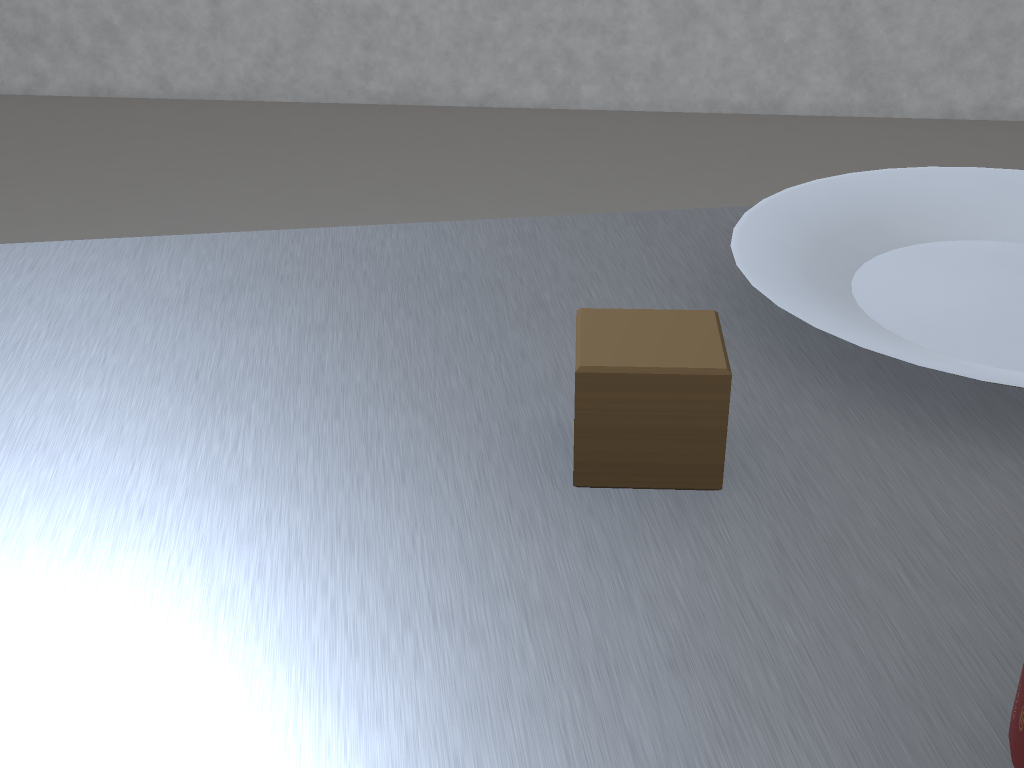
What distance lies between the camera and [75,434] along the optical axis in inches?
13.70

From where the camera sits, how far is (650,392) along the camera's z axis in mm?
306

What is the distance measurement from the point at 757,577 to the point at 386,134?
3.363 metres

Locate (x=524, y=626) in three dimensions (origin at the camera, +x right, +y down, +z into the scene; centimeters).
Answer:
(0.3, 5.4, 27.2)

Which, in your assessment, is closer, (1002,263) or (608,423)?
(608,423)

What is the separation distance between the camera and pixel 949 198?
1.578ft

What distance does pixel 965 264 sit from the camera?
444 millimetres

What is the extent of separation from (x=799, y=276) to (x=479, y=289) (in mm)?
111

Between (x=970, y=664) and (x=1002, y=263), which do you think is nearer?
(x=970, y=664)

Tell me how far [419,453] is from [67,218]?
2824 mm

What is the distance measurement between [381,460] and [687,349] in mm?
88

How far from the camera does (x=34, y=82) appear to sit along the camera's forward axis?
12.906 ft

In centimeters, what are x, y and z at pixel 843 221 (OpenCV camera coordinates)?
(12.5, -6.1, 46.3)

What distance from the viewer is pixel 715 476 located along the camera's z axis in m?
0.316

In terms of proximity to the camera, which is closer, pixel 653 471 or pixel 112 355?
pixel 653 471

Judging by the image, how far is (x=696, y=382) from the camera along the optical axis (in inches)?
11.97

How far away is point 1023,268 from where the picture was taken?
17.35 inches
